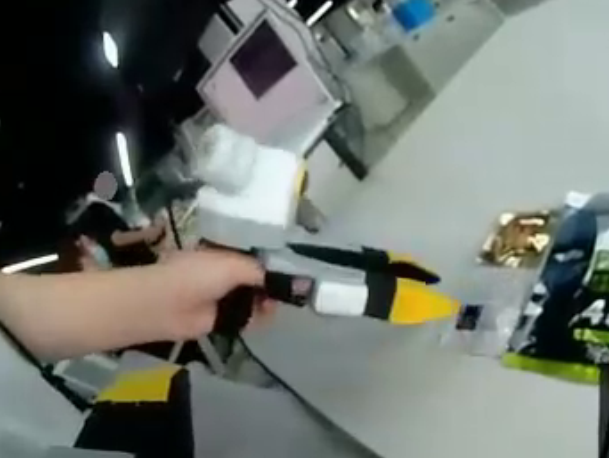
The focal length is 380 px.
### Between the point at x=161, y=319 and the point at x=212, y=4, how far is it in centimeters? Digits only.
56.0

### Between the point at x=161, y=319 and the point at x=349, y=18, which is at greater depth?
point at x=349, y=18

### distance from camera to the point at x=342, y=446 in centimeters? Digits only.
26.7

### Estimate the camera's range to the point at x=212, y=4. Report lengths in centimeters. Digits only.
57.4

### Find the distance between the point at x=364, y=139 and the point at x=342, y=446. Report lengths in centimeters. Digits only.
373.8

